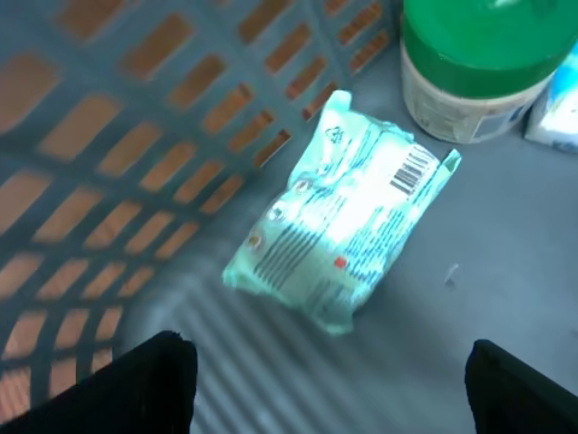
Given that the green-lidded jar won't move, must the mint-green packet go left or right to reach it?
Options: right | left
-> right
Should the gripper move to the right or to the left in order to pull away from the barcode?
Options: left | right
-> left
up or down in the image to move the gripper toward the green-lidded jar?
Options: up | down
-> up
To bring the green-lidded jar over to the mint-green packet, does the robot need to move it down or up in the image?
Options: down | up
-> down
